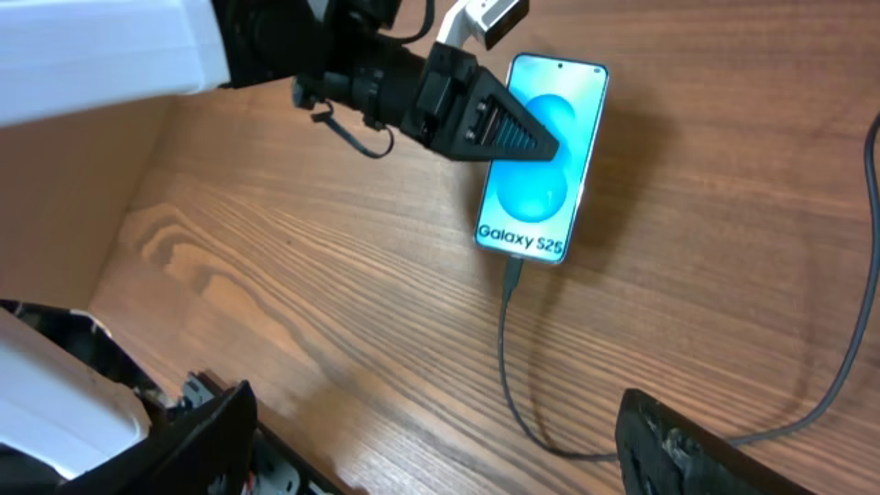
Query: Is the phone @ <532, 191> right of the gripper or left of it?
A) left B) right
Result: B)
Query: Still short of the phone @ <532, 191> after the jaws advance 16 cm straight ahead?
A) Yes B) No
Result: A)
